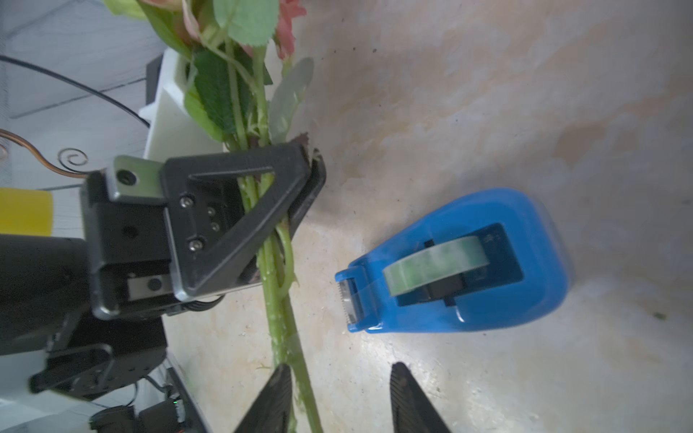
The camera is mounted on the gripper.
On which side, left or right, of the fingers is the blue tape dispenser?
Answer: right
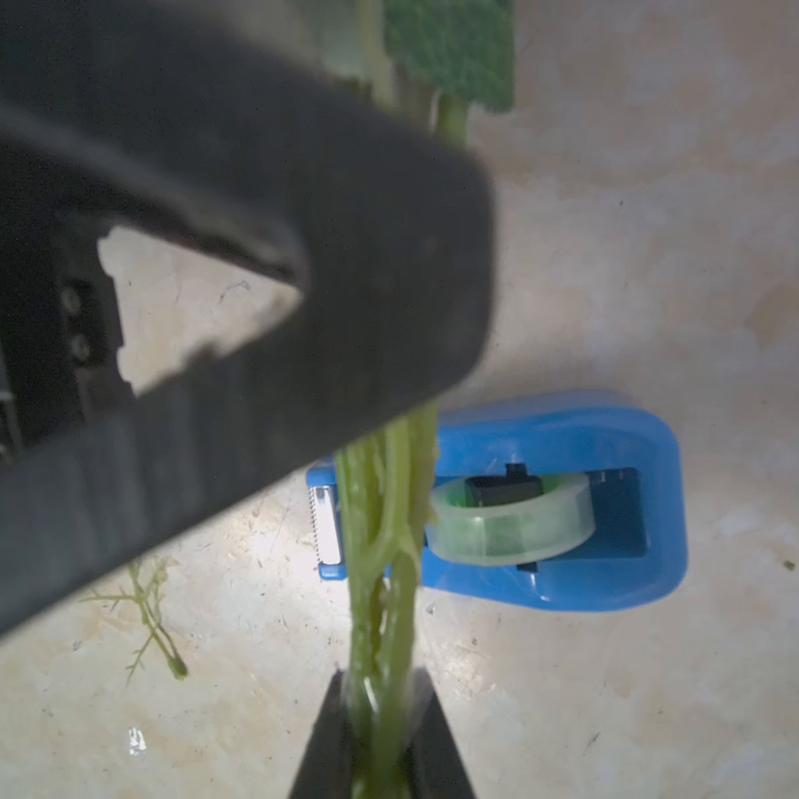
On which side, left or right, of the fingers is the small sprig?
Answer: left
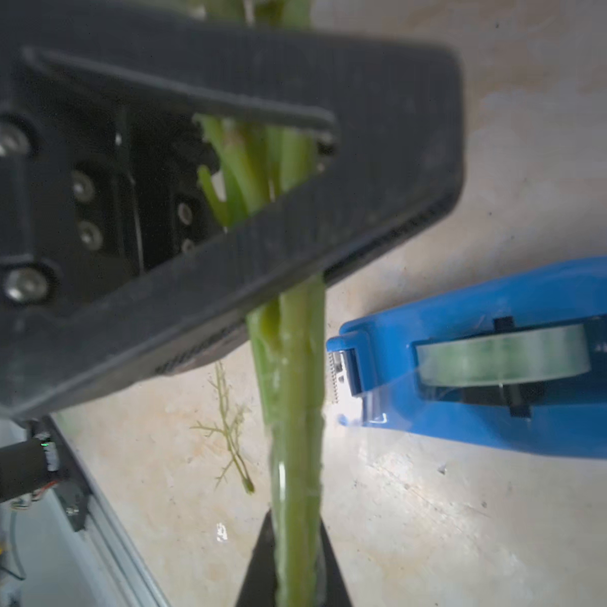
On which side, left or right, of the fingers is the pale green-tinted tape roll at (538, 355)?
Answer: right
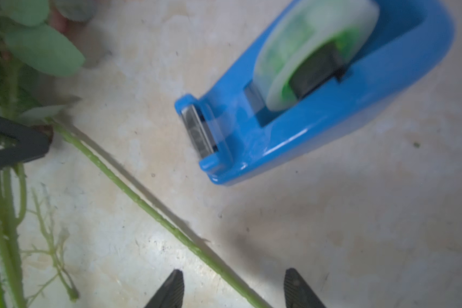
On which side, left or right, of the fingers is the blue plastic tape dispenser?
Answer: right
